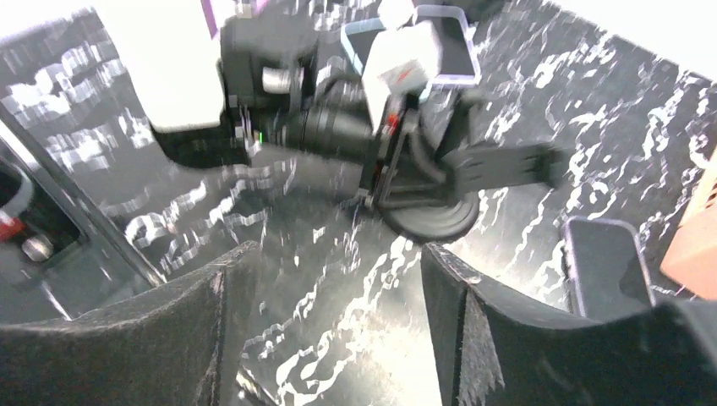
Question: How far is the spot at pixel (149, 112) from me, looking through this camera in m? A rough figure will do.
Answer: 0.26m.

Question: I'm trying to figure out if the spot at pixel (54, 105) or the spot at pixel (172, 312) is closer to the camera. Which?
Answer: The spot at pixel (172, 312).

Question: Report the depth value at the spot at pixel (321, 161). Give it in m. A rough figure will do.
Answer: 0.42m.

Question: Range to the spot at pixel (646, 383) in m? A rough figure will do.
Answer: 0.04m.

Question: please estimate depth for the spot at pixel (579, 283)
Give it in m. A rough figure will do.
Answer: 0.35m.

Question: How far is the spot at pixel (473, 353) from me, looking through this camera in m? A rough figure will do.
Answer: 0.09m.

